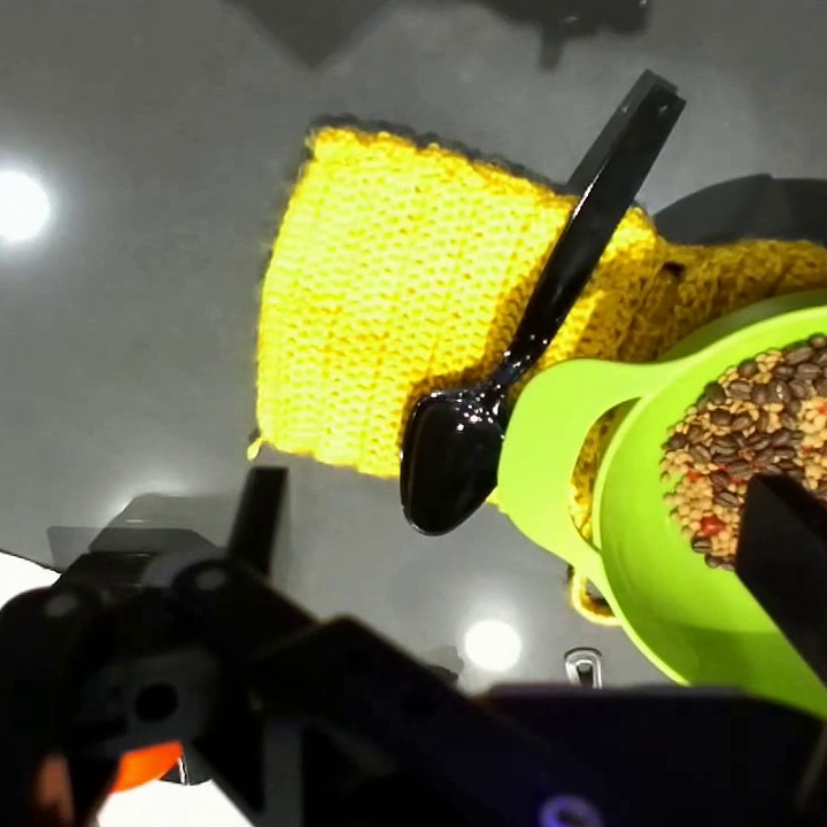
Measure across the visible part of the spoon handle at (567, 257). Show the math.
Actual size ≈ 15.5 cm
Edges: (497, 388), (663, 79)
Apparent size = √((663 - 497)² + (388 - 79)²) = 351 px
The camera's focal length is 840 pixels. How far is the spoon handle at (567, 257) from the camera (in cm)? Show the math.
Depth = focal length · actual size / apparent size = 840 · 15.5 / 351 = 37.1 cm
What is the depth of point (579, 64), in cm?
37.5
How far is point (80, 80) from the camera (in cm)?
42.2
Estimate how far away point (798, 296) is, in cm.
32.2
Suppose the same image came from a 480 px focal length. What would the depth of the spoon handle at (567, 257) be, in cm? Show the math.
Depth = focal length · actual size / apparent size = 480 · 15.5 / 351 = 21.2 cm
